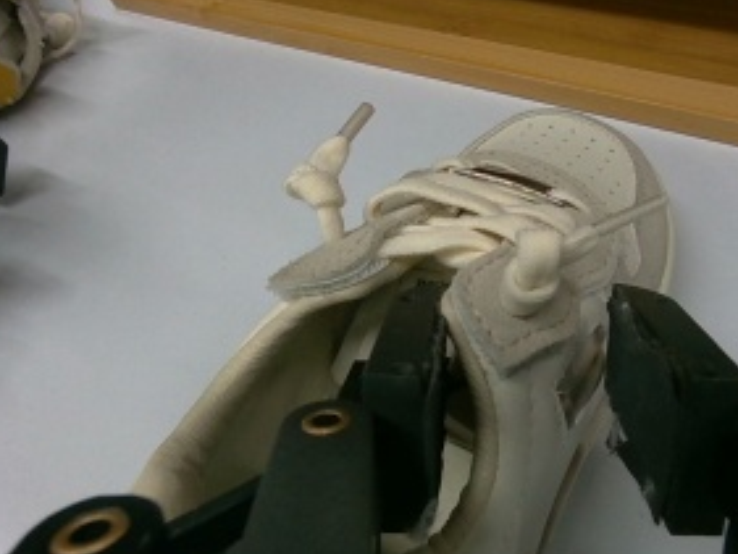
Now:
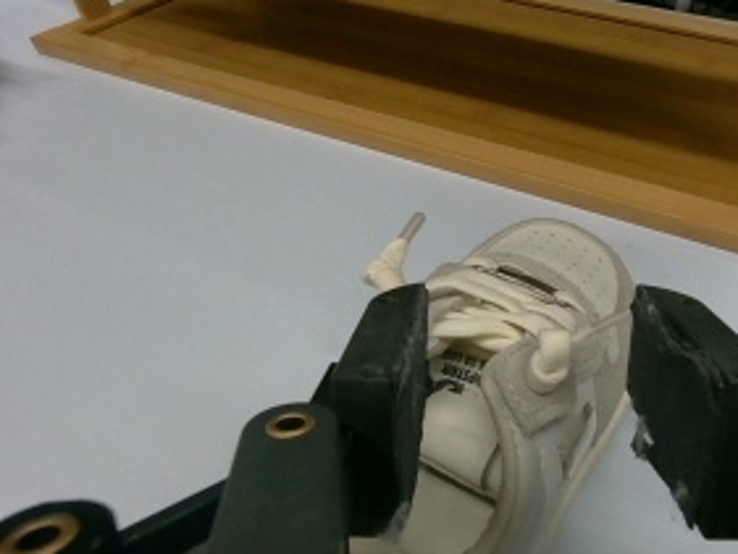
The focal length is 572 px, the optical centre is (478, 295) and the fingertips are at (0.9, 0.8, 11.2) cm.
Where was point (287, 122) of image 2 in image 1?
[392, 65]
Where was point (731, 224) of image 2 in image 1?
out of view
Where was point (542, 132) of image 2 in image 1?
[731, 55]
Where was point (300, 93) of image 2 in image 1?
[406, 27]
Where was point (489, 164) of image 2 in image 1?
[648, 100]
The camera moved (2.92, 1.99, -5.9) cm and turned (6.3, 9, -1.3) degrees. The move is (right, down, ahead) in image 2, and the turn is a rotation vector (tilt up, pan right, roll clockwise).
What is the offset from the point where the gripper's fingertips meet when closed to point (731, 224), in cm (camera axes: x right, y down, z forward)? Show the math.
Same point in image 1: out of view, so can't triangulate
Depth ≈ 24.4 cm
Right of the camera = (x - centre x) * depth / focal length = (731 - 478) * 24.4 / 572 = 10.8 cm
Down from the camera = (y - centre y) * depth / focal length = (224 - 295) * 24.4 / 572 = -3.0 cm
From the fingertips = (right, down, depth) - fingertips = (10.8, -3.0, 24.4) - (0.9, 0.8, 11.2) = (9.9, -3.8, 13.2) cm
Between the fingers? no
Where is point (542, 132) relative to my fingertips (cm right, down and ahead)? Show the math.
Same point in image 1: (731, 55)
Lens distortion: small
Without the rotation = (731, 55) rotated by (-6.3, -9, 1.3) degrees = (627, 141)
Parallax in x = 627 - 542 = 85 px
Pixels from centre = 627 - 478 = 149 px
Depth = (focal length * move right - pixels from centre * move ahead) / parallax = (572 * 2.92 - 149 * (-5.9)) / 85 = (1670.24 - (-879.1)) / 85 = 2549.34 / 85 = 30.0 cm
Right of the camera = (x - centre x) * depth / focal length = (542 - 478) * 30.0 / 572 = 3.4 cm
Down from the camera = (y - centre y) * depth / focal length = (132 - 295) * 30.0 / 572 = -8.5 cm
From the fingertips = (right, down, depth) - fingertips = (3.4, -8.5, 30.0) - (0.9, 0.8, 11.2) = (2.5, -9.3, 18.8) cm
Between the fingers? no
